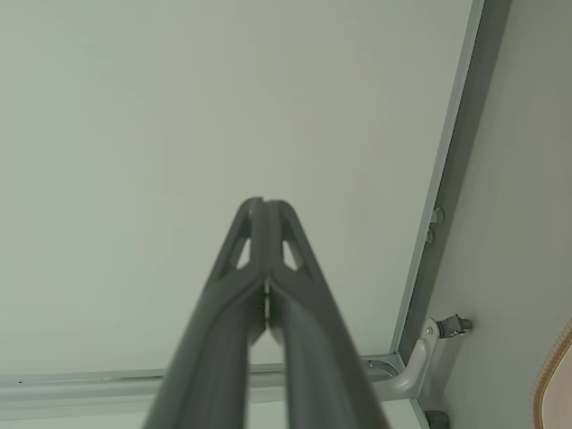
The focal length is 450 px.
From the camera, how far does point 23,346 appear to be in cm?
95.0

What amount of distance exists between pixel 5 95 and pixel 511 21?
2.716 feet

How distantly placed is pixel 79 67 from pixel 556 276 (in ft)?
2.577

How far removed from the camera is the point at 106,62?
0.663m

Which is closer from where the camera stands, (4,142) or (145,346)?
(4,142)

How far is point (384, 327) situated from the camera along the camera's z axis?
3.499 ft

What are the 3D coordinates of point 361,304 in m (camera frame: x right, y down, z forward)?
(0.166, 0.199, 1.019)

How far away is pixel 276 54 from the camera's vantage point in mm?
697

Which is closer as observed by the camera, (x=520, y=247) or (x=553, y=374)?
(x=553, y=374)

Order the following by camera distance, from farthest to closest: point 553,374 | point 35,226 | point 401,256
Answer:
point 401,256
point 35,226
point 553,374

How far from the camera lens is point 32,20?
24.15 inches

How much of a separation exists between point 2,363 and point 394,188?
0.932 meters

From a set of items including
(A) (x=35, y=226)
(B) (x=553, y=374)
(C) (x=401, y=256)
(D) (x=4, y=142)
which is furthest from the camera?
(C) (x=401, y=256)

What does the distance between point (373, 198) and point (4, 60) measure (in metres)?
0.684

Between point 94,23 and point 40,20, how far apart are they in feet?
0.264

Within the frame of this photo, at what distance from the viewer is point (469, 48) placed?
73.7 centimetres

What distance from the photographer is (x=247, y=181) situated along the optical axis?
0.814 meters

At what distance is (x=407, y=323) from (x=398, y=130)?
1.748 feet

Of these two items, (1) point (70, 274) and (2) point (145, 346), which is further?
(2) point (145, 346)

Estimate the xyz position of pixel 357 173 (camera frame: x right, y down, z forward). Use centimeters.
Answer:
(13.2, -7.6, 83.9)

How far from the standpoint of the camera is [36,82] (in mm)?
662

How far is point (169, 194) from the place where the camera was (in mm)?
805

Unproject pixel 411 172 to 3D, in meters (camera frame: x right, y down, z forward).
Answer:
(0.235, -0.080, 0.853)
